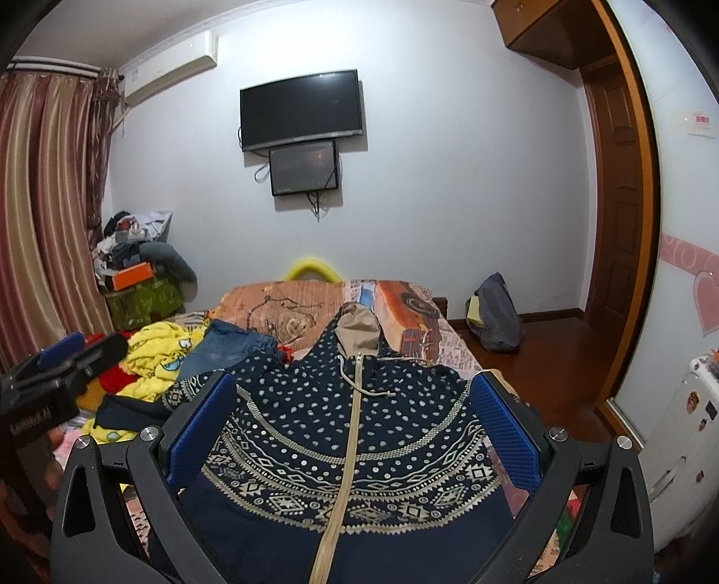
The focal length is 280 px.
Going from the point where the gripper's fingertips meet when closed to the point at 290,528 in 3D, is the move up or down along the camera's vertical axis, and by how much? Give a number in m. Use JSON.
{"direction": "down", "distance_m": 0.194}

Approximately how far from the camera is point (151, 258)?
4.650 feet

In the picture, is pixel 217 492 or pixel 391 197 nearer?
pixel 217 492

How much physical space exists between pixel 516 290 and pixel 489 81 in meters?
1.481

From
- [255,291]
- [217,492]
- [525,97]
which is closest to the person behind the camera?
[217,492]

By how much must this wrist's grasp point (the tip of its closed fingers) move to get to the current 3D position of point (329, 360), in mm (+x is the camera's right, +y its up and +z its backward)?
(-49, -103, -485)

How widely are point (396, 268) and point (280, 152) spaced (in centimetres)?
100.4

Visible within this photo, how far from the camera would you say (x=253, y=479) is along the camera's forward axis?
0.969 ft

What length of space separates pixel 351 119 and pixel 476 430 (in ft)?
5.151

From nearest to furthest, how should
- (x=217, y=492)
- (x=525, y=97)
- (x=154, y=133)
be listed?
(x=217, y=492) < (x=525, y=97) < (x=154, y=133)

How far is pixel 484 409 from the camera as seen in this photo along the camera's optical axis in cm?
10.0

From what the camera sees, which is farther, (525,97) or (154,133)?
(154,133)

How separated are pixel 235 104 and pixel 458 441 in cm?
199.4

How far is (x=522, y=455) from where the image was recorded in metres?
0.067

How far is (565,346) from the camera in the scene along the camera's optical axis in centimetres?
144.5

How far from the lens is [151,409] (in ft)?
1.484

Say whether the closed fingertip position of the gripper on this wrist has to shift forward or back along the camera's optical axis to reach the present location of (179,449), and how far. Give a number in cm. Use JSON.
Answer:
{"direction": "back", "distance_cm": 6.1}

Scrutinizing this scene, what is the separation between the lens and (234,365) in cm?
54.0

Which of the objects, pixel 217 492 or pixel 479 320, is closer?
pixel 217 492

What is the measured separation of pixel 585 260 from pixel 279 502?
2.440 m

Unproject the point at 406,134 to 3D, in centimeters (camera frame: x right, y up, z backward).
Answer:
(33.4, 96.8, -141.1)

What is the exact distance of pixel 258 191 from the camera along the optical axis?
1575 mm

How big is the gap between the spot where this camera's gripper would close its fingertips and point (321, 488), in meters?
0.254

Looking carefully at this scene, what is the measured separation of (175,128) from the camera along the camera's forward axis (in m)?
1.405

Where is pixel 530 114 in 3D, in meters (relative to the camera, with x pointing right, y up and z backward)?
(1.221, 1.245, -1.270)

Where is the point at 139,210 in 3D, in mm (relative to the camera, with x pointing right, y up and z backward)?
(-1643, 682, -1621)

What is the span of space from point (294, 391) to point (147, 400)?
0.384 m
